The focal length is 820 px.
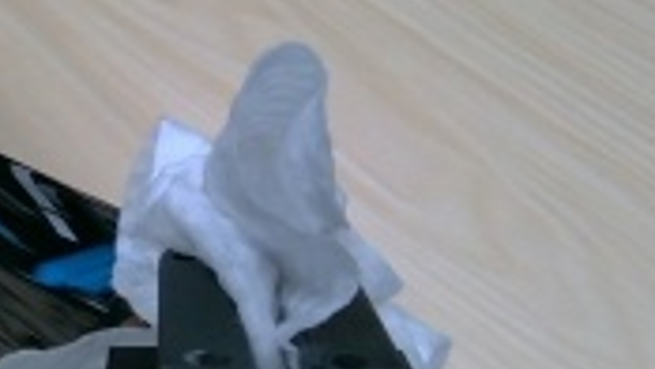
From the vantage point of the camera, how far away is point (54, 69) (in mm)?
254

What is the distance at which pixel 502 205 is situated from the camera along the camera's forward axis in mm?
239

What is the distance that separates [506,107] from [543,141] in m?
0.017

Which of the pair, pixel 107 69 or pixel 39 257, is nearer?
pixel 39 257

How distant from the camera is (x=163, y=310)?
85 millimetres

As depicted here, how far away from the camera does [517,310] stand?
0.703ft

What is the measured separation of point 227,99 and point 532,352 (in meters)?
0.114

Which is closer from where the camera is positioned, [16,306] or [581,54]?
[16,306]

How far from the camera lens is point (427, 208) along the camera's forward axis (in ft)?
0.769

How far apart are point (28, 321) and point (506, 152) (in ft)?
0.536

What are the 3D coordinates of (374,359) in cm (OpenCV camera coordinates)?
(0.4, 1.7, 8.0)

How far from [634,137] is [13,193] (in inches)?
7.64

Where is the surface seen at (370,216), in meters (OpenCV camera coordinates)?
(0.011, 0.009, 0.229)

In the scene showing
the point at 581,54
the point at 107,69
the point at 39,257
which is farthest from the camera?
the point at 581,54

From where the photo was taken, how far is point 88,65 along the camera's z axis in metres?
0.257

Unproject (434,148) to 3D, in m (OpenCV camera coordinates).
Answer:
(0.030, -0.010, 0.251)

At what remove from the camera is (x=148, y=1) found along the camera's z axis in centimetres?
28.4

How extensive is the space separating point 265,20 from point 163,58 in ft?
0.130

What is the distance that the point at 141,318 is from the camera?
108 mm

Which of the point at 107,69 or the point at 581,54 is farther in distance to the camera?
the point at 581,54

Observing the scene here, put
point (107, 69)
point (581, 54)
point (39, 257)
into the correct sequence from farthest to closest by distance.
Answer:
point (581, 54)
point (107, 69)
point (39, 257)

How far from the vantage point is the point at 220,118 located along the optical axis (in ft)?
0.814

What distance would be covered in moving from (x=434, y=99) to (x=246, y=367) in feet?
0.651
